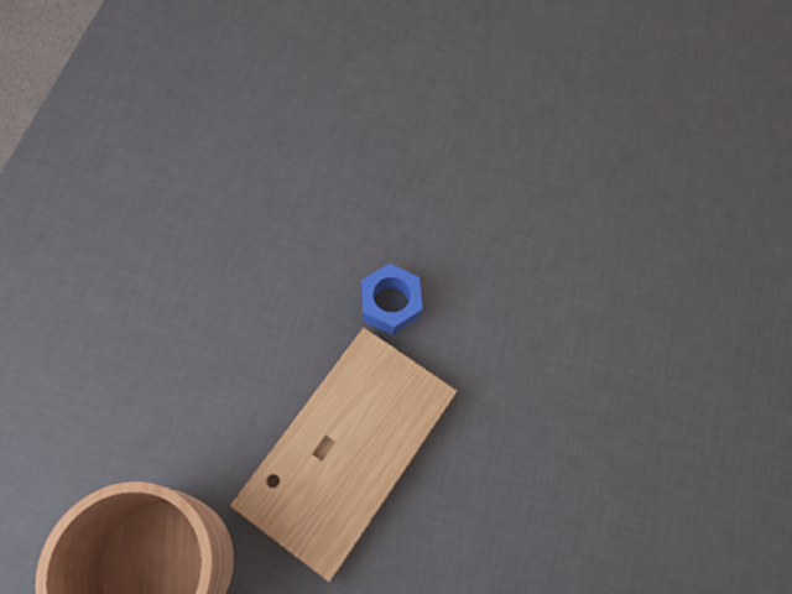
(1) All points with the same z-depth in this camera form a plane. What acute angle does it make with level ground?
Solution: 20°
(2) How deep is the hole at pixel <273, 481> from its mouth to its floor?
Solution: 0.01 m
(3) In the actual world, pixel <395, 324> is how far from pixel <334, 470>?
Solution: 0.08 m
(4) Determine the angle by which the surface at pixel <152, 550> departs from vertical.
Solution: 90°
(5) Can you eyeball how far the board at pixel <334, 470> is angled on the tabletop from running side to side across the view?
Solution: 55°
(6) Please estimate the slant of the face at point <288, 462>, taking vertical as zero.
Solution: 90°
